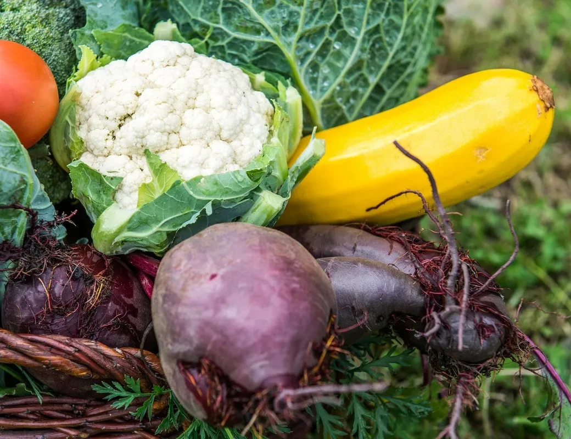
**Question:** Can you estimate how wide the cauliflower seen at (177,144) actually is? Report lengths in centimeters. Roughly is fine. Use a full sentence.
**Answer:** The physical width of the cauliflower seen at (177,144) comes out to 16 centimeters.

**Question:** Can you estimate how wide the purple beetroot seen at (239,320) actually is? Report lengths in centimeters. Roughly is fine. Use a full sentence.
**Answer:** The physical width of the purple beetroot seen at (239,320) comes out to 10 centimeters.

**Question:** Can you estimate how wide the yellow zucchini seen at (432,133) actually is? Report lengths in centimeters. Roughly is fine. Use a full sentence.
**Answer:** The physical width of the yellow zucchini seen at (432,133) comes out to 7 centimeters.

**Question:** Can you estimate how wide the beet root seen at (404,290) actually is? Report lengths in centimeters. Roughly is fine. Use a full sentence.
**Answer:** The physical width of the beet root seen at (404,290) comes out to 7 centimeters.

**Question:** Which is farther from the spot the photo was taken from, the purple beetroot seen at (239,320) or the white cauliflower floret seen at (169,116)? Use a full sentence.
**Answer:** Of the pair the purple beetroot seen at (239,320) and the white cauliflower floret seen at (169,116), the one farther out is the white cauliflower floret.

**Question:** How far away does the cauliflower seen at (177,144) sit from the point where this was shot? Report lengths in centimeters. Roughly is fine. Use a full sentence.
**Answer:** Looking through the camera, the cauliflower seen at (177,144) is about 47 centimeters away.

